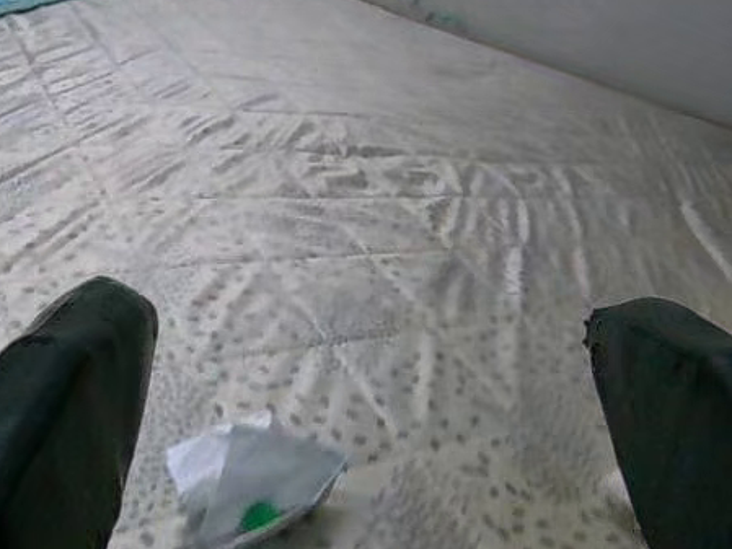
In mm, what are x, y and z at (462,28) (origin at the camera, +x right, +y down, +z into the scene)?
(196, -508, 1401)

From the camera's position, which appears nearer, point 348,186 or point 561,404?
point 561,404

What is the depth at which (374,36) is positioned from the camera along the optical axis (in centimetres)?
119.3

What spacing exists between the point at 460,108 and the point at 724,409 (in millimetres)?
962

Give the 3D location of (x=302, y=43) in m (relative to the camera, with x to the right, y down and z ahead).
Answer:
(-0.100, -0.357, 1.029)

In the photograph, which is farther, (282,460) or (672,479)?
(282,460)

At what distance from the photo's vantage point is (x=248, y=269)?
0.507 metres

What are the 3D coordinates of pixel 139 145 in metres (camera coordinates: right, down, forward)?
(-0.215, -0.121, 0.616)

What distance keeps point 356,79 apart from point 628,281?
0.483 meters

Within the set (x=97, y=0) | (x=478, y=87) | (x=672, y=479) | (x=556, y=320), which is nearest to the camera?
(x=672, y=479)

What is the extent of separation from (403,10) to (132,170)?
0.988 meters

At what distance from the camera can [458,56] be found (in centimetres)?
124.9

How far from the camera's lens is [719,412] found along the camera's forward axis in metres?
0.074

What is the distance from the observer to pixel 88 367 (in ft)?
0.230

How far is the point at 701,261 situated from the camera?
2.649ft

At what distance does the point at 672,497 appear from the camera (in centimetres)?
8.3

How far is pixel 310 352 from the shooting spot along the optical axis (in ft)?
1.483

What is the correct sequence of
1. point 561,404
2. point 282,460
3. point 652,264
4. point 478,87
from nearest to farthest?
point 282,460 → point 561,404 → point 652,264 → point 478,87

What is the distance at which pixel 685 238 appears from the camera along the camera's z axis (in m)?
0.848

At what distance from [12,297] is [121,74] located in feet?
1.367

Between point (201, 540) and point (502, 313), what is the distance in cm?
34.4

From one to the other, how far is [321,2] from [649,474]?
1318 millimetres
